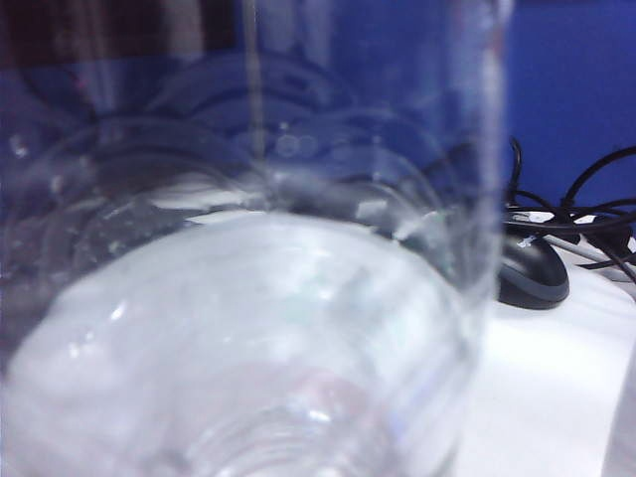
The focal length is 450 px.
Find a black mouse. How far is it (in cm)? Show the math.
Position in the image: (533, 275)
Edge pixels: (531, 308), (539, 237)
Size in pixels = sqrt((539 - 531)^2 + (308 - 237)^2) = 71 px
Actual size: about 4.5 cm
Distance = focal length * actual size / size in pixels = 450 * 4.5 / 71 = 28.5 cm
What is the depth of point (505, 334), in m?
0.251
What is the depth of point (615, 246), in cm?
33.6
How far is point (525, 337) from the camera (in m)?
0.248
